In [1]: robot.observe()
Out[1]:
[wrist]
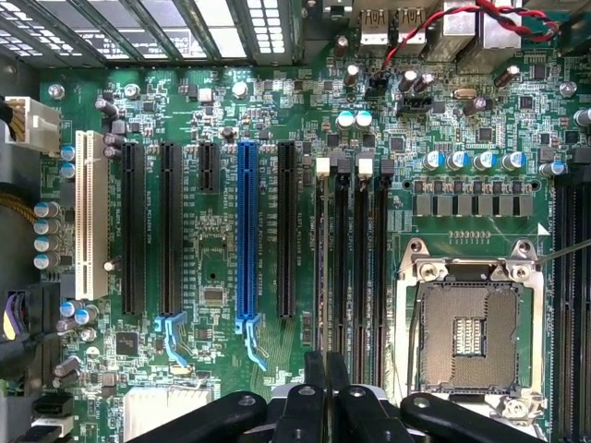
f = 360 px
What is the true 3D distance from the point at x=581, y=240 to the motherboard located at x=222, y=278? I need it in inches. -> Somewhere around 7.4 inches.
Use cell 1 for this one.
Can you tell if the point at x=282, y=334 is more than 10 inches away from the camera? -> Nope.
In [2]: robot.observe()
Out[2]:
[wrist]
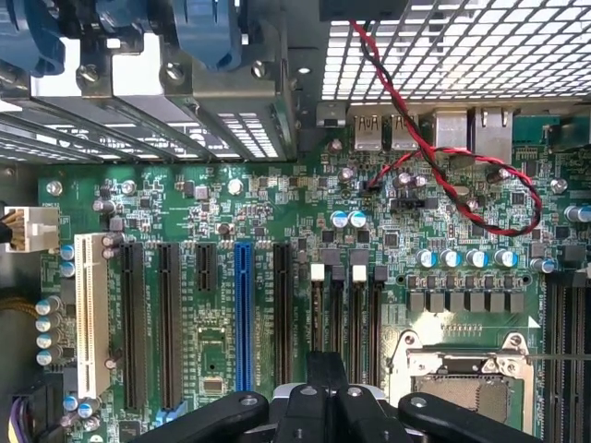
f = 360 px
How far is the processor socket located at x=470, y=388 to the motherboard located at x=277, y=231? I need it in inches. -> roughly 5.3 inches
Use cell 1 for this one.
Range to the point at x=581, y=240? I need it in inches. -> It's 7.2 inches away.
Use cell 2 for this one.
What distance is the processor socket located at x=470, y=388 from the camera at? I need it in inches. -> Roughly 7.6 inches from the viewpoint.
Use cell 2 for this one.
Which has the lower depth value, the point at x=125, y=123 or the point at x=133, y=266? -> The point at x=125, y=123 is nearer the lens.
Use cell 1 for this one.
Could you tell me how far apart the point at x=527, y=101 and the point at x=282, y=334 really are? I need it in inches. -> Roughly 7.0 inches in a straight line.
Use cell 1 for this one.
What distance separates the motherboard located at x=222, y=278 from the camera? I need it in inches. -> Close to 7.7 inches.
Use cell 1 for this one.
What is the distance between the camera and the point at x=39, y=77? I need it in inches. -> The point at x=39, y=77 sits about 7.8 inches away.
